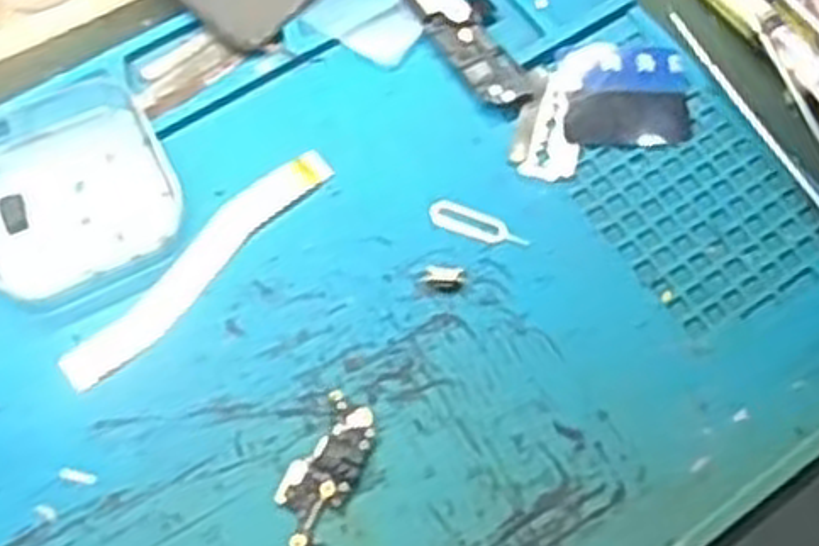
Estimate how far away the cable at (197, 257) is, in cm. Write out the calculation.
Edge pixels: (71, 386), (318, 154)
Physical size ≈ 10.7 cm
Apparent size = √((318 - 71)² + (386 - 154)²) = 339 px
Focal length ≈ 1200 px
Distance = focal length · physical size / apparent size = 1200 · 10.7 / 339 = 37.9 cm
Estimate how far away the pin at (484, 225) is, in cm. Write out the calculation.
Edge pixels: (429, 209), (526, 244)
Physical size ≈ 3.3 cm
Apparent size = √((526 - 429)² + (244 - 209)²) = 103 px
Distance = focal length · physical size / apparent size = 1200 · 3.3 / 103 = 38.4 cm
